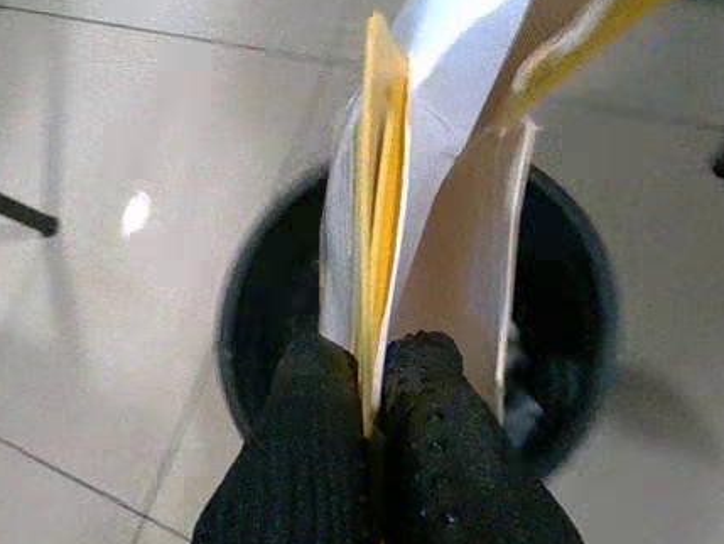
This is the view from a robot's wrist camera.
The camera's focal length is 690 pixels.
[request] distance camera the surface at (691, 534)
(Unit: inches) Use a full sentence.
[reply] From the viewpoint of this photo, the surface at (691, 534) is 22.7 inches away.
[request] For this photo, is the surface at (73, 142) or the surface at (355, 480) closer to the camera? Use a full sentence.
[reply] Looking at the surface at (73, 142) and the surface at (355, 480), what sits nearer the lens is the surface at (355, 480).
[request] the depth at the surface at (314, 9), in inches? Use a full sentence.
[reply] Looking through the camera, the surface at (314, 9) is about 33.5 inches away.
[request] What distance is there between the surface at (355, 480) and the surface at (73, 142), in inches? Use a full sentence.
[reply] A string stretched from the surface at (355, 480) to the surface at (73, 142) would measure 36.8 inches.
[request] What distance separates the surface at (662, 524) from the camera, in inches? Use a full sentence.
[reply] Seen from the camera, the surface at (662, 524) lies at a depth of 23.0 inches.
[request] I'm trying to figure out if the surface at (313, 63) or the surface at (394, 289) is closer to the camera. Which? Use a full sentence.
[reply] In the comparison between the surface at (313, 63) and the surface at (394, 289), the closer to the camera is the surface at (394, 289).
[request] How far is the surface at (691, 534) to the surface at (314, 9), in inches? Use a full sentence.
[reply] The 3D distance between the surface at (691, 534) and the surface at (314, 9) comes to 27.3 inches.
